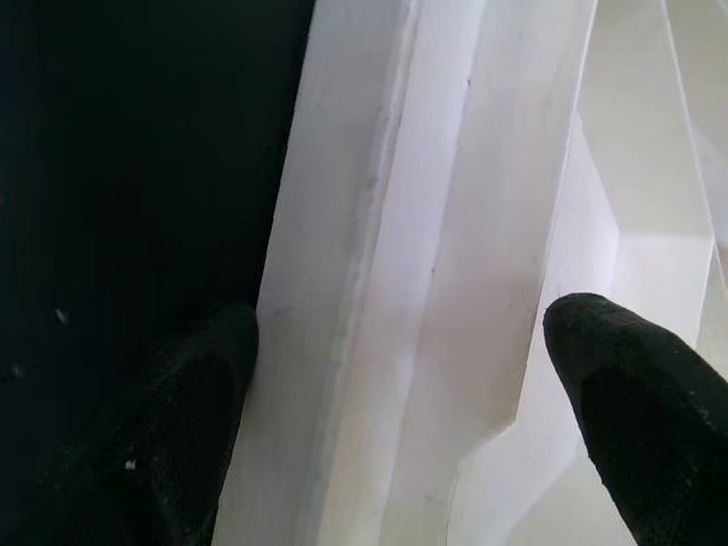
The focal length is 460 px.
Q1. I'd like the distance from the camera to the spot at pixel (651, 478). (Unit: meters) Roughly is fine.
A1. Roughly 0.07 m.

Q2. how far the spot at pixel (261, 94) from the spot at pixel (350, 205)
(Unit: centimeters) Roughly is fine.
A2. Close to 5 cm.

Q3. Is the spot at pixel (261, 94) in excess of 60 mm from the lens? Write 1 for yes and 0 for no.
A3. 1

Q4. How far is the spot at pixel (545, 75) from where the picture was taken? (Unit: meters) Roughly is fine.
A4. That's 0.13 m.

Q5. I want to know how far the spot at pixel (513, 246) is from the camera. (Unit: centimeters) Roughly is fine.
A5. Close to 13 cm.

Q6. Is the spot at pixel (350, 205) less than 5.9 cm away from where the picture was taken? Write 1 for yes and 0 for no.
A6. 0

